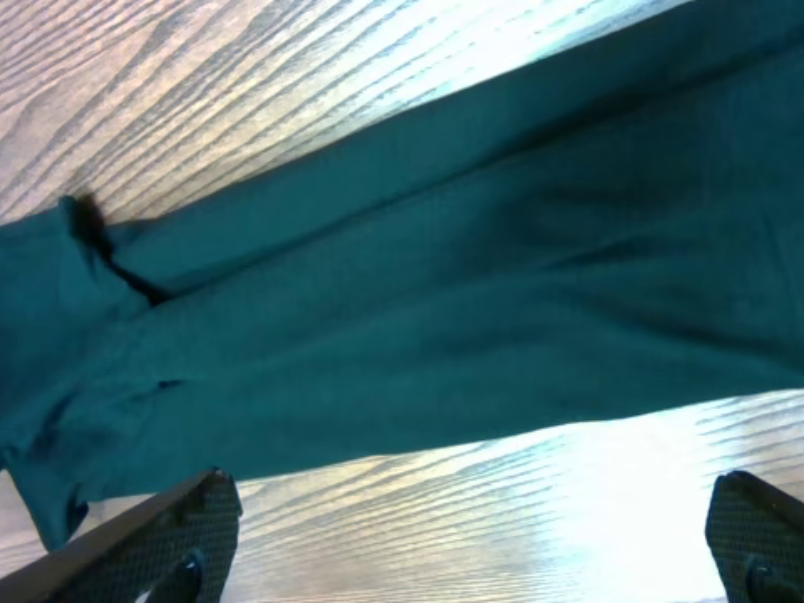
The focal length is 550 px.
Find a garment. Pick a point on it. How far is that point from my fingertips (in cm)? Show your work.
Where the fingertips would meet: pixel (471, 498), depth ≈ 9.5 cm
Garment: pixel (565, 252), depth ≈ 27.3 cm
Ahead = object depth − fingertip depth = 27.3 − 9.5 = 17.8 cm
Right of the fingertips ≈ 4.7 cm
Down from the fingertips ≈ -5.8 cm
Straight-line distance = √(ahead² + right² + down²) = √(17.8² + 4.7² + (-5.8)²) = 19.3 cm
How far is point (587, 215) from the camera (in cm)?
26.4
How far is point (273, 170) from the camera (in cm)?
28.7
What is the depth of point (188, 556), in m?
0.08
